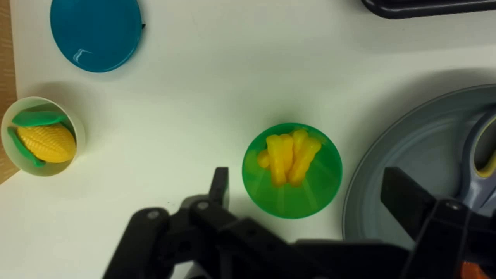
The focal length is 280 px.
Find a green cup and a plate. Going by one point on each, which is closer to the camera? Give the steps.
Green cup: pixel (295, 197), depth ≈ 24.0 cm
Plate: pixel (96, 34), depth ≈ 28.9 cm
Compare the depths: 24.0 < 28.9
Closer: green cup
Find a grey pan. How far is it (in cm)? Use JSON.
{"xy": [410, 150], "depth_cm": 27.7}
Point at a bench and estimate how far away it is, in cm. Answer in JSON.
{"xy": [186, 116], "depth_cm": 30.1}
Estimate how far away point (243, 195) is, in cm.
30.9
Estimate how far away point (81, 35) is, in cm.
29.0
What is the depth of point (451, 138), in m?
0.273
